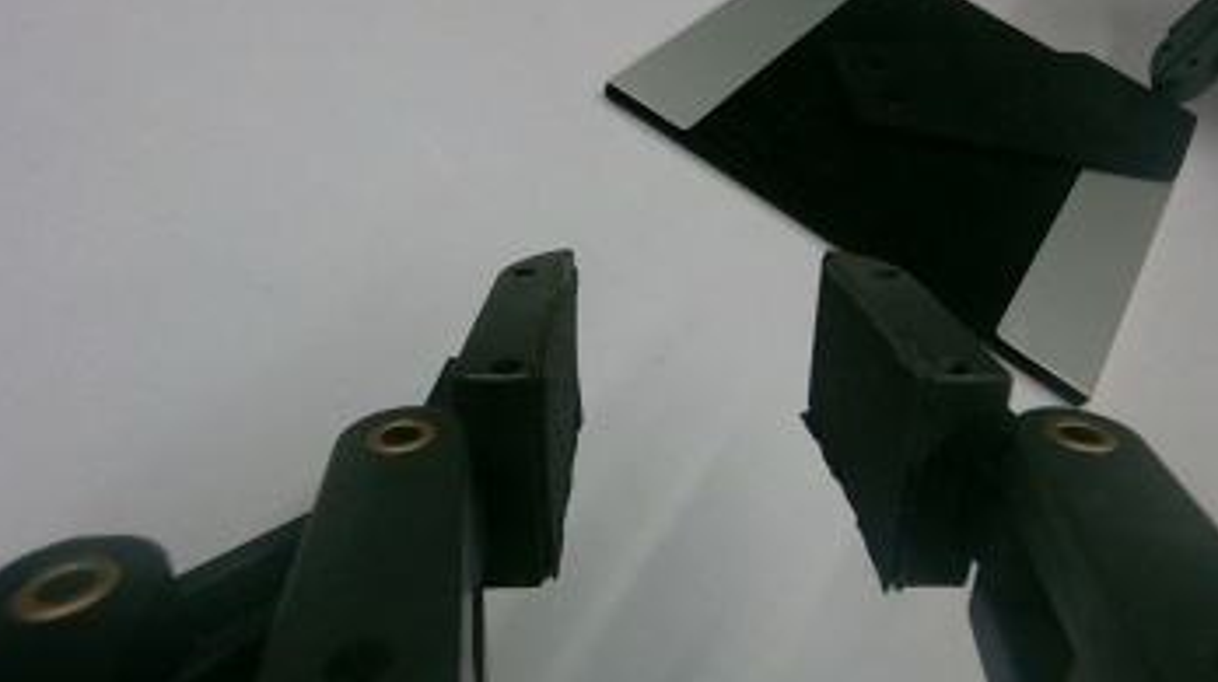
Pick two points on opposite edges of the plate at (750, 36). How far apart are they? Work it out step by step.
Actual size ≈ 16.6 cm
Opposite edges: (735, 0), (1142, 265)
Apparent size = √((1142 − 735)² + (265 − 0)²) = 486 px
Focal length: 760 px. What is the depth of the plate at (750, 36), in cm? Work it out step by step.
Depth = focal length × actual size / apparent size = 760 × 16.6 / 486 = 26.0 cm
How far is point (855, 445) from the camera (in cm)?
9.6
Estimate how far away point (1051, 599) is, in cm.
6.4
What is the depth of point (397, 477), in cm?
7.1
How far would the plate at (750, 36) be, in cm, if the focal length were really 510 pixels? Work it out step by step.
Depth = focal length × actual size / apparent size = 510 × 16.6 / 486 = 17.4 cm
